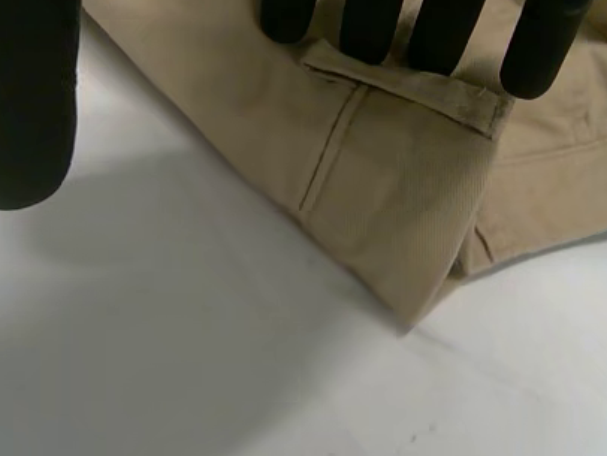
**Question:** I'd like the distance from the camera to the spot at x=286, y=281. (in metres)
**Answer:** It's 0.153 metres away.

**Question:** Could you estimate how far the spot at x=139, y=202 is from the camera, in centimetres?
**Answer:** 14.4 centimetres, roughly.

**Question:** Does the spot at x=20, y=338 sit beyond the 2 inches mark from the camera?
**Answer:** Yes

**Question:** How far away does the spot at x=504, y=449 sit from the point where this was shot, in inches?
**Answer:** 6.4 inches, roughly.

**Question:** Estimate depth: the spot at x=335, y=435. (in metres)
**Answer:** It's about 0.138 metres away.

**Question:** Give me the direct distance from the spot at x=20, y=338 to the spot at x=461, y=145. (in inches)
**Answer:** approx 4.6 inches

